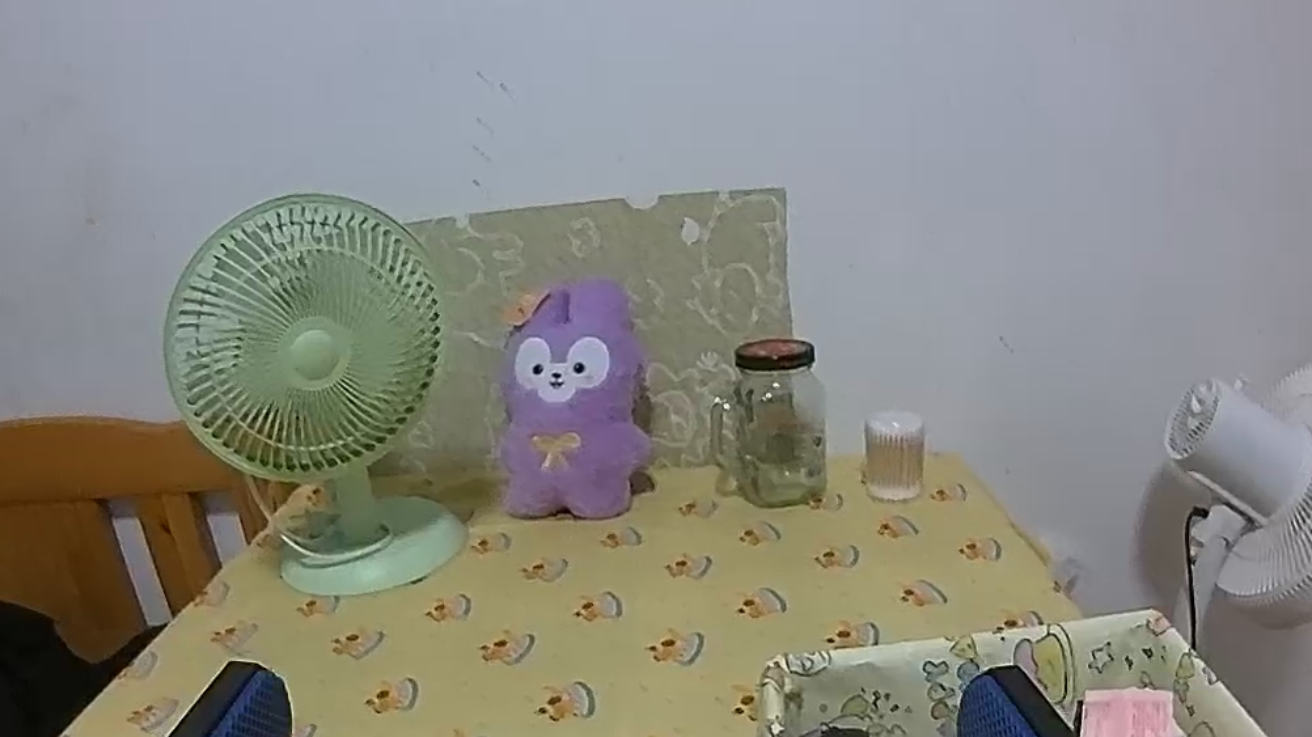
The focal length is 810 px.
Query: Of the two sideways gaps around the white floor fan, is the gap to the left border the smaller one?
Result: No.
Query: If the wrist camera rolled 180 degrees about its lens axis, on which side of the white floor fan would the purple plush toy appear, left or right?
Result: Right.
